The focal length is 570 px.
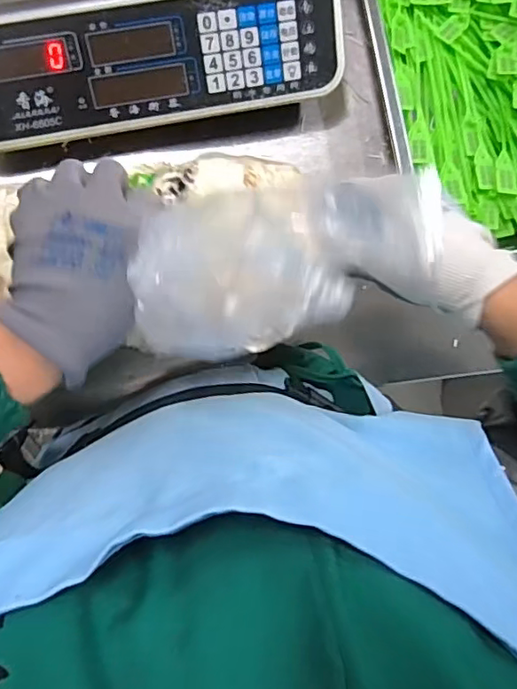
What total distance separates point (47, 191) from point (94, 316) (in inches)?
3.09

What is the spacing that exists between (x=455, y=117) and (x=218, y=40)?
24.1 cm

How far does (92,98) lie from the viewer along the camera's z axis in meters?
0.460

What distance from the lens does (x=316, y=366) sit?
46.3cm

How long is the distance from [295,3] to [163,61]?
12.2 centimetres

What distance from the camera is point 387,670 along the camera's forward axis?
0.164 m

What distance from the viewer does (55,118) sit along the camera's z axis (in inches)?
18.31

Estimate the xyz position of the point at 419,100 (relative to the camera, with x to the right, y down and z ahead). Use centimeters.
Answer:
(15.6, -24.1, 52.7)

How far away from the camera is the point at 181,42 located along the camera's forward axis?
0.445m

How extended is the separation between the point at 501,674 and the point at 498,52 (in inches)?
20.94

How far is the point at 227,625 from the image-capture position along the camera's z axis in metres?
0.182

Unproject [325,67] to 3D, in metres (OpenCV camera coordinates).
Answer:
(0.059, -0.250, 0.478)

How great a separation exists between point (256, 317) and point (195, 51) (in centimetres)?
24.2

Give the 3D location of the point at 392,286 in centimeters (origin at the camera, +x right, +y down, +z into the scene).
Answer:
(8.1, -4.0, 35.3)

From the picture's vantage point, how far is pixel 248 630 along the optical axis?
0.178 metres

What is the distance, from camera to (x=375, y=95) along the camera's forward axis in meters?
0.535

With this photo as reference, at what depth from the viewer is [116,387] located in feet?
1.737
